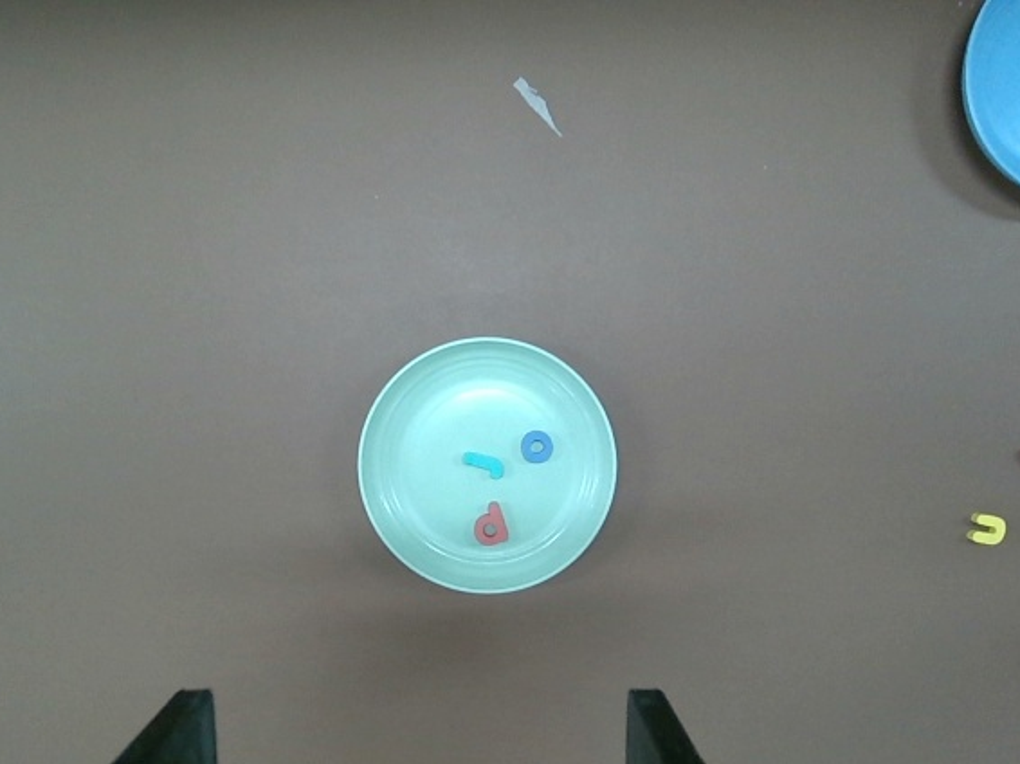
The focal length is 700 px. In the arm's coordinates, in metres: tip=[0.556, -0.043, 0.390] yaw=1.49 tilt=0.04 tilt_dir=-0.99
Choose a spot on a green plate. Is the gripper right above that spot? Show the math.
Green plate: at (487, 431)
Where the gripper would land: (470, 463)
Error right in the image: about 0.014 m
Error up in the image: about 0.024 m
Image right, in the arm's axes = (cos(yaw), sin(yaw)) = (cos(1.49), sin(1.49)) = (0.081, 0.997)
Image up, in the arm's axes = (-sin(yaw), cos(yaw)) = (-0.997, 0.081)
Move = error right * image right + error up * image up = 0.014 * (0.081, 0.997) + 0.024 * (-0.997, 0.081) = (-0.023, 0.016) m
Goal = tip + move = (0.556, -0.043) + (-0.023, 0.016) = (0.533, -0.027) m
Distance to move = sqrt((-0.023)^2 + 0.016^2) = 0.028 m
Lined up (within 0.02 m)? 0.028 >= 0.02, so no
